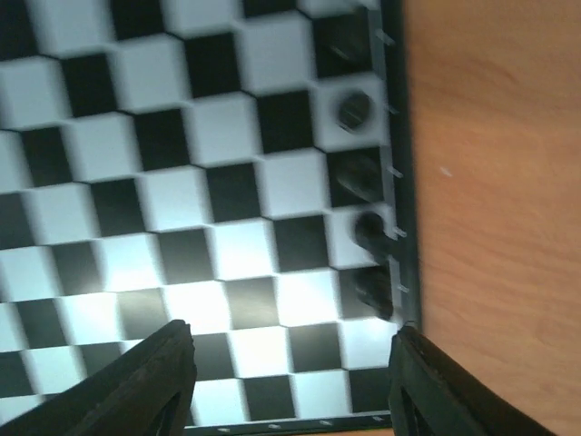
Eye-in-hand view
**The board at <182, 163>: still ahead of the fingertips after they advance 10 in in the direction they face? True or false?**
False

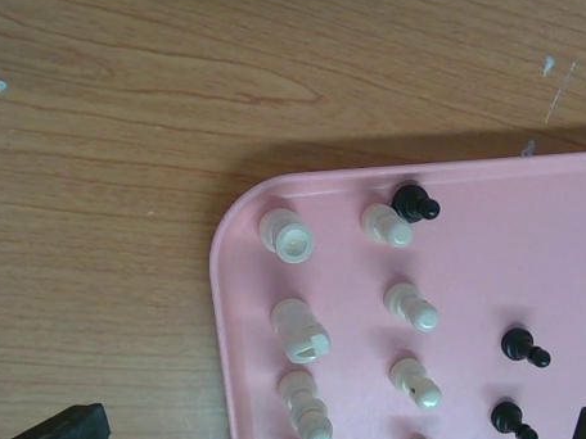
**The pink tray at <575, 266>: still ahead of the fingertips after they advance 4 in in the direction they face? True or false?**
True

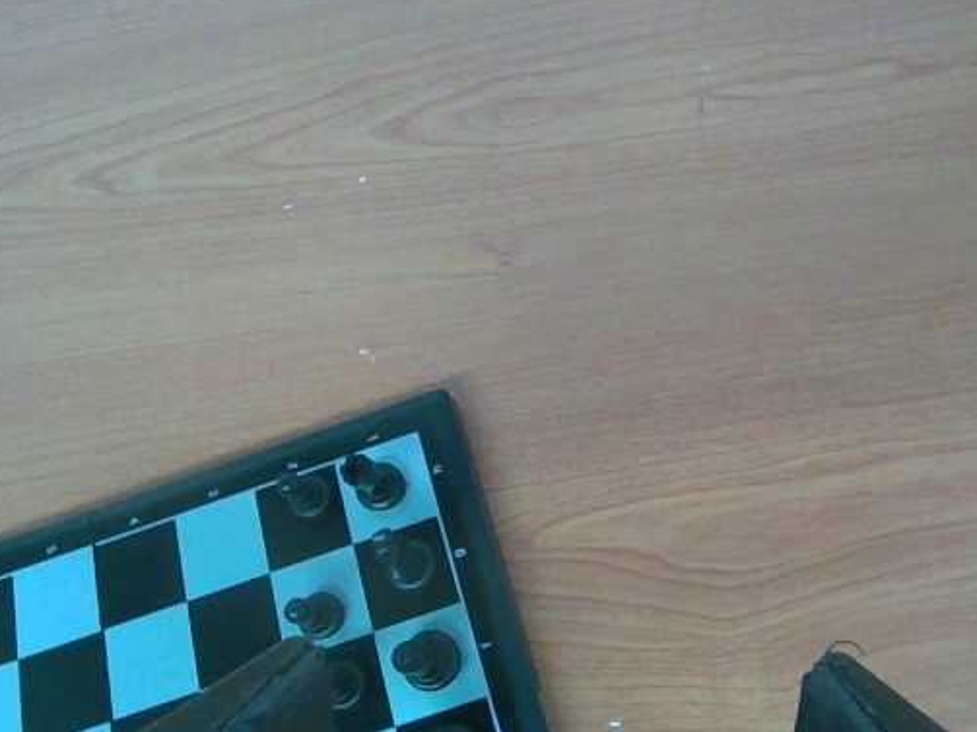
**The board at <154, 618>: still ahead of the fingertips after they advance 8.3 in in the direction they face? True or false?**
False

